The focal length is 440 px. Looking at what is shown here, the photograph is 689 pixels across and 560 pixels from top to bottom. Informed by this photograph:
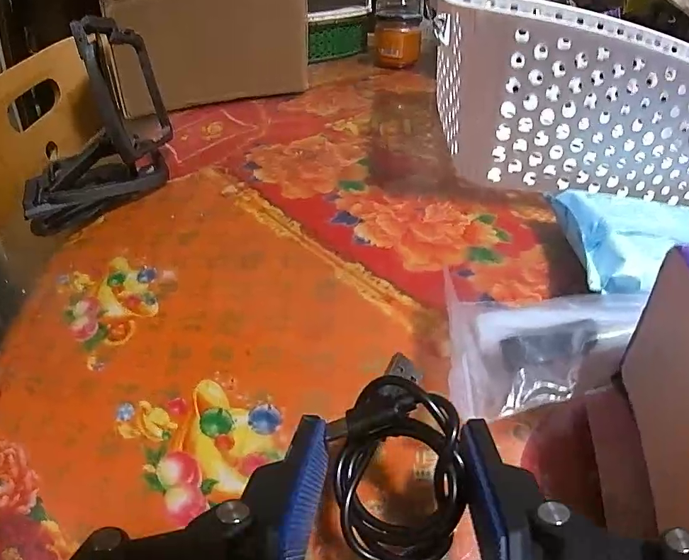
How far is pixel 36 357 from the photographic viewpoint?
0.613 feet

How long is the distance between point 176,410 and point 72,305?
10.7 cm

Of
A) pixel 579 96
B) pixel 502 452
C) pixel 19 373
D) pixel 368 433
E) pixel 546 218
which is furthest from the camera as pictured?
pixel 546 218

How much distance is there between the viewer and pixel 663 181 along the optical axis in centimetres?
23.1

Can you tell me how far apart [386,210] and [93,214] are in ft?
0.69

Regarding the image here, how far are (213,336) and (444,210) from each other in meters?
0.16

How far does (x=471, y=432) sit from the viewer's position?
0.345 feet

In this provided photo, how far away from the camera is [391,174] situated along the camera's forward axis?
0.976 feet

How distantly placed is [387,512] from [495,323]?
8.3 cm

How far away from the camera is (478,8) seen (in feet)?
0.60

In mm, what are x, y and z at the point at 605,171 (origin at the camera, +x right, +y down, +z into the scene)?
(163, -73, 236)

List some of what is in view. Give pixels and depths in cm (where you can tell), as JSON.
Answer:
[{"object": "black folding stand", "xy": [99, 152], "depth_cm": 28.0}, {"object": "wooden chair", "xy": [7, 138]}, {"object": "light blue pack", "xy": [638, 237], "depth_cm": 18.4}, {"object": "white perforated basket", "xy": [602, 103], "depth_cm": 20.2}, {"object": "cardboard box", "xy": [213, 10], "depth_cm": 35.7}, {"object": "coiled black USB cable", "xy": [400, 482]}]

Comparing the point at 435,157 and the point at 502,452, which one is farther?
the point at 435,157

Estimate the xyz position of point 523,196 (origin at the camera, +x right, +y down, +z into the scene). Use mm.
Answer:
(120, -59, 275)

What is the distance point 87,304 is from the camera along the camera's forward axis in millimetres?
215

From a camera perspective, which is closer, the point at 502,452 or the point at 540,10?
the point at 502,452

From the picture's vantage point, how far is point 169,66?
1.285 ft

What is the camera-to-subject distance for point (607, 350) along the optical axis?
0.467ft
